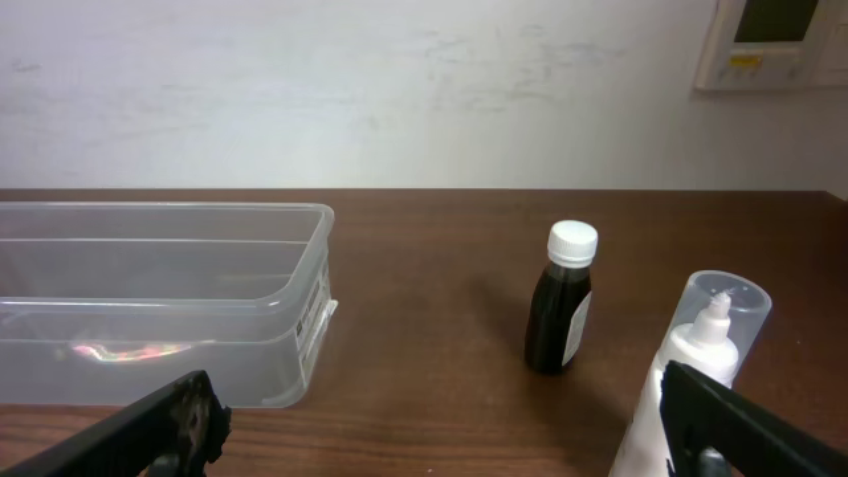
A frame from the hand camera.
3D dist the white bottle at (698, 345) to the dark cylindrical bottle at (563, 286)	115 millimetres.
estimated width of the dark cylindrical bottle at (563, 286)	37 millimetres.
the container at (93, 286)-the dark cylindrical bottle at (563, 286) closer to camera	The dark cylindrical bottle.
